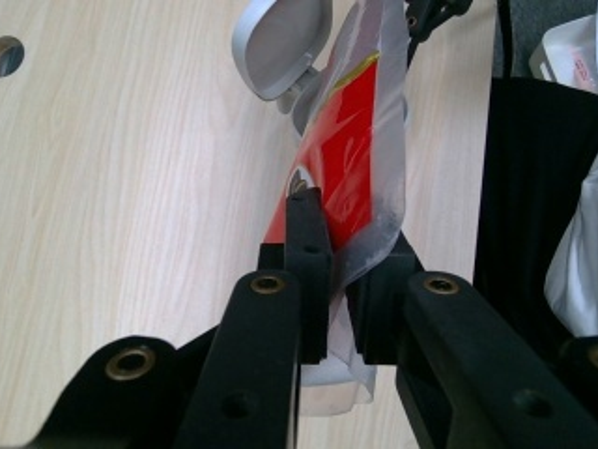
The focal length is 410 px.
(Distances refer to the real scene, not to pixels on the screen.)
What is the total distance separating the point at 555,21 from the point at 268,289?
126.0cm

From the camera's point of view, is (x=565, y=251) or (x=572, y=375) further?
(x=565, y=251)

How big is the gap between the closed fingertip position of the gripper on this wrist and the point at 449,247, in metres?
0.276

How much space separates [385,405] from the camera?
342 millimetres

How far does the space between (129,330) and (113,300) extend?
1.30 inches

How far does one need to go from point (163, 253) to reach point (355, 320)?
0.326 m

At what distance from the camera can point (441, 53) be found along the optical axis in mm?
391

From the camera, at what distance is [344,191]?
105 millimetres

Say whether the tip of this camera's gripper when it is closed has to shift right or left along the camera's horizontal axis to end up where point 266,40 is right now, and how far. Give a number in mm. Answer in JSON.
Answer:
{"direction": "left", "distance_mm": 31}

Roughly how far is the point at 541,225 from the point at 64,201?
0.488 metres

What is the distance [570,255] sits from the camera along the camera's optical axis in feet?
1.251

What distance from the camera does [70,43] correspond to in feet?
1.446

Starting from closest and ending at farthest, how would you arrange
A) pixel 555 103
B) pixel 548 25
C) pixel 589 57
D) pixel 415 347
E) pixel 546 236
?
1. pixel 415 347
2. pixel 546 236
3. pixel 555 103
4. pixel 589 57
5. pixel 548 25

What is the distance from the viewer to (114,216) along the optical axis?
1.312 ft

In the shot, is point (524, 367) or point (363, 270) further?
point (363, 270)

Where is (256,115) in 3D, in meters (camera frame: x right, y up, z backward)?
(-0.041, 0.108, -0.401)

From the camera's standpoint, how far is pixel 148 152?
40.8 cm

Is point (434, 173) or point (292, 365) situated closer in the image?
point (292, 365)

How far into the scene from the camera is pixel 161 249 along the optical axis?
0.389 metres

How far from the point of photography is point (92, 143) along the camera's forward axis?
1.366 feet

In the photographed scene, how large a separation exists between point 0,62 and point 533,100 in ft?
1.974

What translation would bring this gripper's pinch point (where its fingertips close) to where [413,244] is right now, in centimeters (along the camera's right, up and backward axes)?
(9.1, -1.6, -25.2)

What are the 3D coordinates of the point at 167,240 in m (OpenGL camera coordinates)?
(-0.126, -0.015, -0.390)

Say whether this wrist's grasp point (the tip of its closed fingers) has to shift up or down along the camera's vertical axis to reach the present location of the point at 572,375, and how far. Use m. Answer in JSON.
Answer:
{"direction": "down", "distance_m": 0.020}

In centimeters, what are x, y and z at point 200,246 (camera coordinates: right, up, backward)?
(-9.2, -2.0, -38.5)

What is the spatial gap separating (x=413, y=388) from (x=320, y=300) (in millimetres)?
25

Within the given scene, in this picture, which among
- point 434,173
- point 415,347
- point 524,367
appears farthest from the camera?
point 434,173
